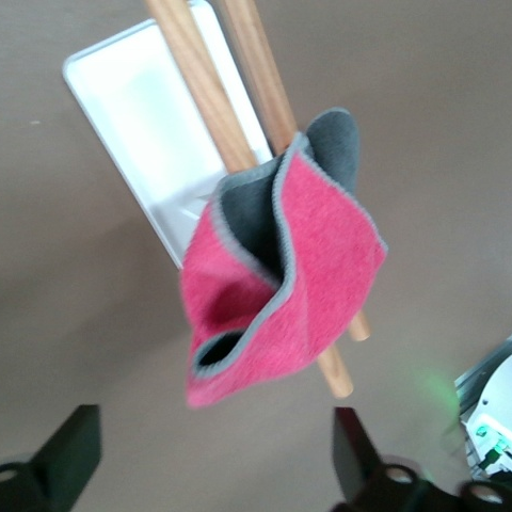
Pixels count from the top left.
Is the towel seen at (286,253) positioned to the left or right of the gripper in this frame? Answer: right
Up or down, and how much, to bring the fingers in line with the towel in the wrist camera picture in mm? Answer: up: 65
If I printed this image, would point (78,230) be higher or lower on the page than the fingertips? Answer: higher
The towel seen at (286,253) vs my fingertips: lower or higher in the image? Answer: higher
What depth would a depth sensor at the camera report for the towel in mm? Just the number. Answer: 157
